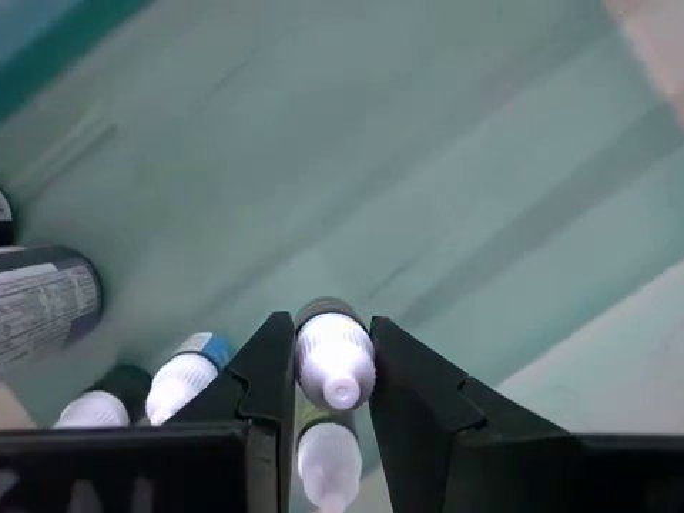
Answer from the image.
- I want to know how far the spot at <560, 230> is from the camera.
- about 15.7 cm
- How far away does the small white-capped bottle seen at <334, 351> sit from the point where this was shot?
- about 8.5 cm
- depth check: the spot at <16, 305> beyond the spot at <235, 327>?
- no
- In this picture, how far from the camera is the spot at <133, 77>?
- about 14.3 cm
- How far back from the lens is the spot at <36, 260>?
- about 12.2 cm
- Work out how far the spot at <250, 234> is from the camera's viewpoint.
- about 15.0 cm
- How far is the small white-capped bottle seen at <334, 351> from the spot at <235, 327>?
- about 7.6 cm
- Along the viewing direction, how far away is the spot at <492, 126>?
- about 15.3 cm
